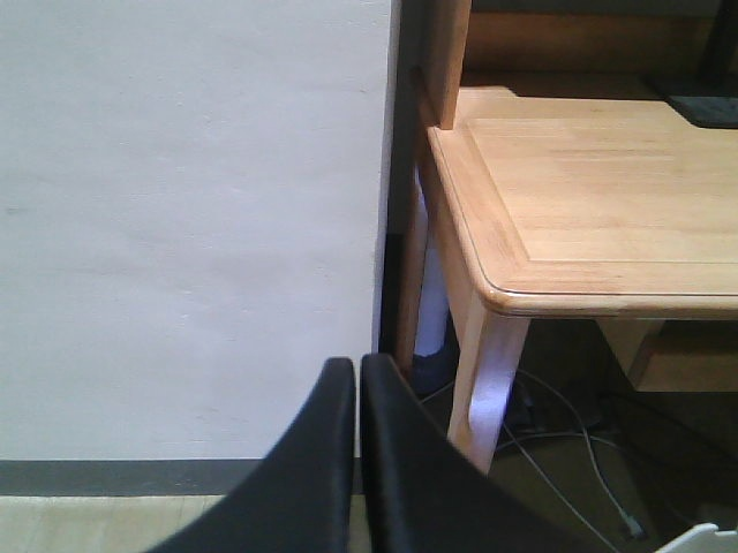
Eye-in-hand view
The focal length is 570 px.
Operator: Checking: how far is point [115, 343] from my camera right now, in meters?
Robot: 0.863 meters
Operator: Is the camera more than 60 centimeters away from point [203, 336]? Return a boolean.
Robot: true
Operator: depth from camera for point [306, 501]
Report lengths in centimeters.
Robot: 6.8 centimeters
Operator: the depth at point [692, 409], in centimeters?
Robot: 132.3 centimeters
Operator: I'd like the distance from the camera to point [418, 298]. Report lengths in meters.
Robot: 1.155 meters
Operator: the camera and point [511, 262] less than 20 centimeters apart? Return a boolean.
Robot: false
